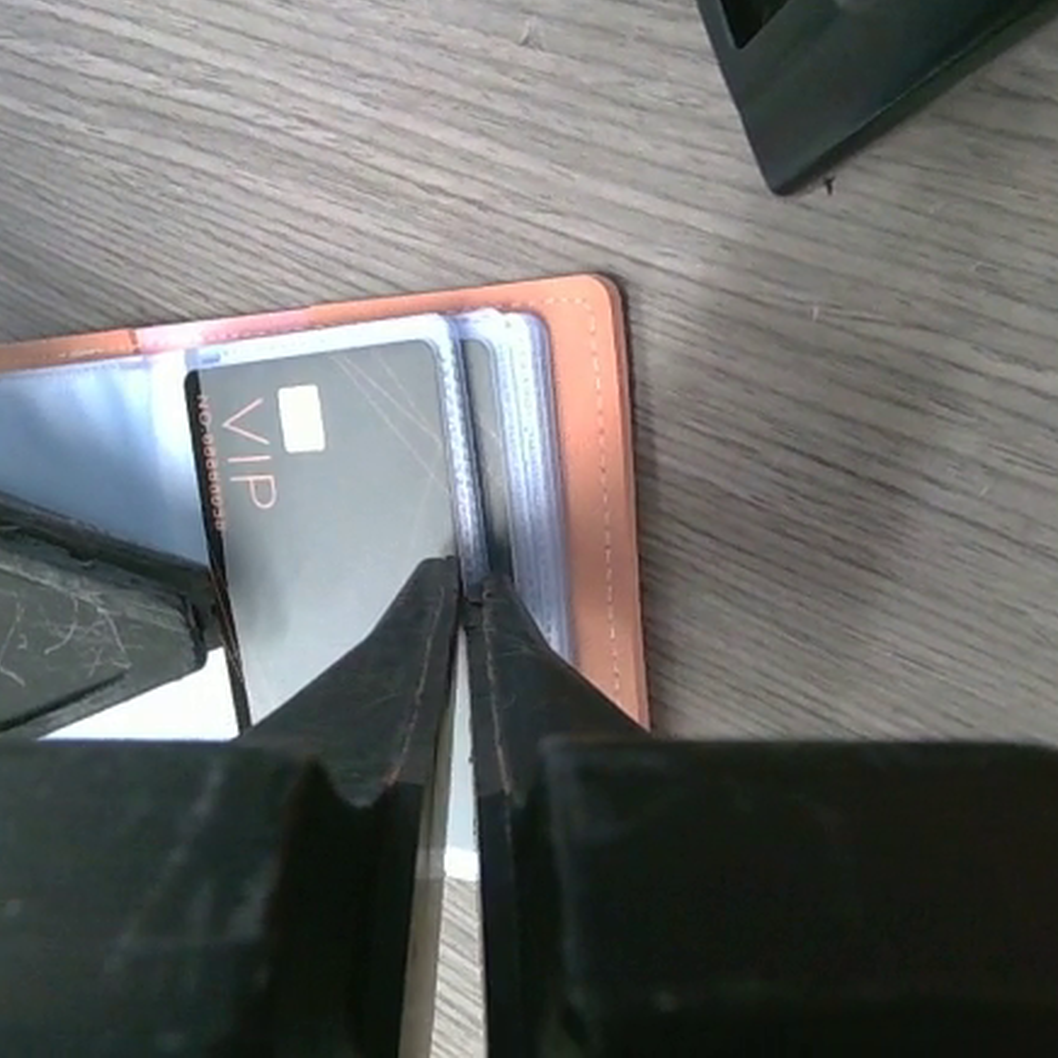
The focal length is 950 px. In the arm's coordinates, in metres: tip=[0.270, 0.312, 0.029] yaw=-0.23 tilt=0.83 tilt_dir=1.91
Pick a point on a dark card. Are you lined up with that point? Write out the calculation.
Dark card: pixel (323, 469)
Going straight down, the gripper lands at: (459, 589)
Offset right in the image ≈ -0.028 m
Offset up in the image ≈ 0.015 m
Image right, in the arm's axes = (cos(yaw), sin(yaw)) = (cos(-0.23), sin(-0.23)) = (0.974, -0.228)
Image up, in the arm's axes = (-sin(yaw), cos(yaw)) = (0.228, 0.974)
Move = offset right · image right + offset up · image up = -0.028 · (0.974, -0.228) + 0.015 · (0.228, 0.974) = (-0.024, 0.021) m
Target = tip + move = (0.270, 0.312) + (-0.024, 0.021) = (0.246, 0.333) m
Distance to move = √((-0.024)² + 0.021²) = 0.032 m
Lined up (within 0.02 m)? 0.032 ≥ 0.02, so no
